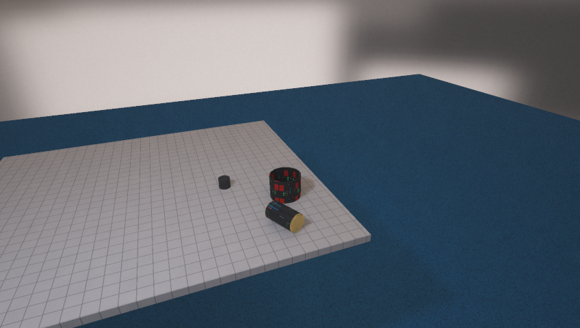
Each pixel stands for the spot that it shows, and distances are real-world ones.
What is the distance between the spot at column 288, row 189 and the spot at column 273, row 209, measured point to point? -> 13 cm
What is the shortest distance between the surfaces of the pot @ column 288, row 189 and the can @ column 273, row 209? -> 6 cm
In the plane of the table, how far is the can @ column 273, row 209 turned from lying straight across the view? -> 43 deg
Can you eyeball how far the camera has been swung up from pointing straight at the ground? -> 63 deg
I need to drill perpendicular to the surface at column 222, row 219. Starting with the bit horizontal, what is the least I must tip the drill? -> 90 deg
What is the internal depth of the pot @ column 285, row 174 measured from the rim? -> 8 cm
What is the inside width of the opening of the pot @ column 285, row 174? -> 11 cm
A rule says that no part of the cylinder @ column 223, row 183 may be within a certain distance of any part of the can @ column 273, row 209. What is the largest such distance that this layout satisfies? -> 26 cm
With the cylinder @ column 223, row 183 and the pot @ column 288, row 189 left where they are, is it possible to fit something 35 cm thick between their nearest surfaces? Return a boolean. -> false
